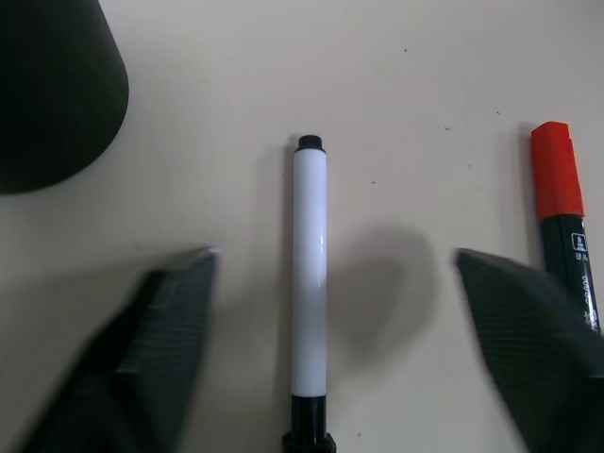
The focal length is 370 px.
Give me the depth of point (11, 231).
A. 9.3 cm B. 4.5 cm C. 19.6 cm D. 41.1 cm
A
Find out if the white marker @ (309, 293) is farther than 20 cm from the camera
A. No B. Yes
A
What's the distance between point (552, 205) and the white marker @ (309, 293)?
A. 15.7 cm B. 4.2 cm C. 8.1 cm D. 2.2 cm
C
Camera distance of point (24, 198)?
A. 4.5 cm B. 9.7 cm
B
From where this photo was taken, how far away is point (563, 201)?
A. 11.2 cm B. 5.2 cm
A
How far does the camera sit from point (552, 205)?
A. 11.4 cm B. 23.3 cm
A
